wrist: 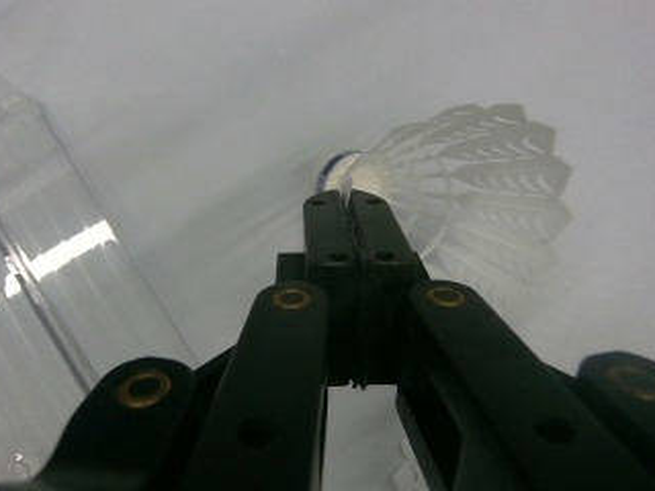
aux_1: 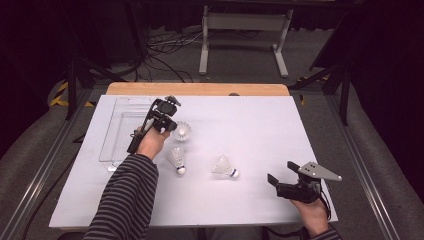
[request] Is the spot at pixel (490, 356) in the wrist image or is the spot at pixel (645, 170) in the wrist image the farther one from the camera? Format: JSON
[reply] {"estimate": "spot at pixel (645, 170) in the wrist image"}
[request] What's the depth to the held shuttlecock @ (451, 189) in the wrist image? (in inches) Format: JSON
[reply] {"estimate_in": 6.7}
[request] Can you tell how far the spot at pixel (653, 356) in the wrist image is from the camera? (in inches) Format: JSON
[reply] {"estimate_in": 6.6}
